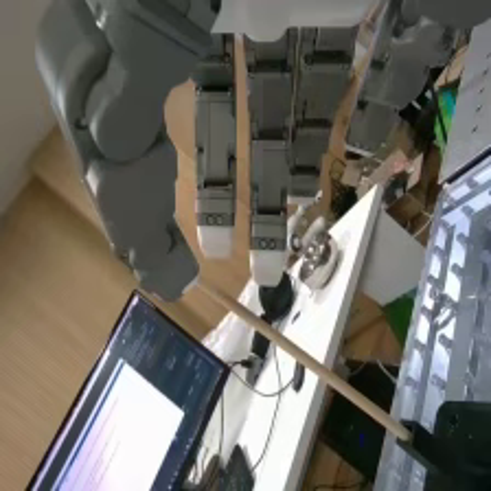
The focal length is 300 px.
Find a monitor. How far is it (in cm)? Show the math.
Location: (141, 417)
Endpoints: (82, 390), (196, 451)
Size in the image = √((196 − 82)² + (451 − 390)²) = 129 px
Actual size ≈ 32.6 cm
Depth = focal length × actual size / size in the image = 300 × 32.6 / 129 = 75.8 cm
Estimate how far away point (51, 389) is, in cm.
223.4
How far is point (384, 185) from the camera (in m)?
1.999
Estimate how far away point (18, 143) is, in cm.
226.3
